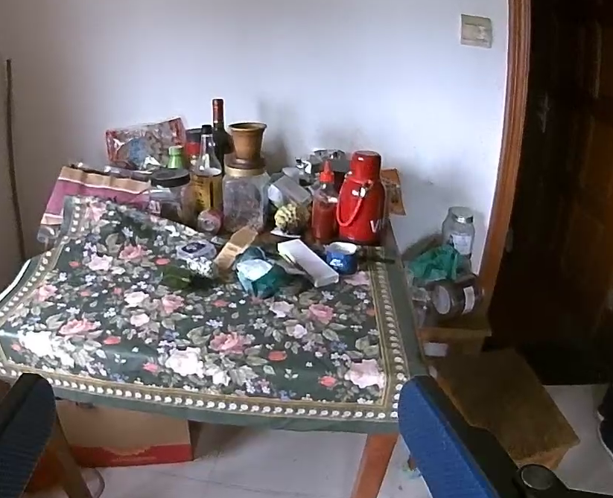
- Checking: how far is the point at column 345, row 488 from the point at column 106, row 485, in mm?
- The distance separating the point at column 345, row 488 and the point at column 106, row 485 is roughly 710 mm.
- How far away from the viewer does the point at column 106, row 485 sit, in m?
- The estimated depth of the point at column 106, row 485 from the camera is 1.142 m.
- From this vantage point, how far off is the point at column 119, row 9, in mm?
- In camera coordinates, the point at column 119, row 9 has a depth of 1107 mm.
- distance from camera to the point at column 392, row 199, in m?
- Relative to the camera, the point at column 392, row 199 sits at a depth of 1.224 m.
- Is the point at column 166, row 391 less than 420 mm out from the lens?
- no
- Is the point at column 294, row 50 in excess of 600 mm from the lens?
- yes
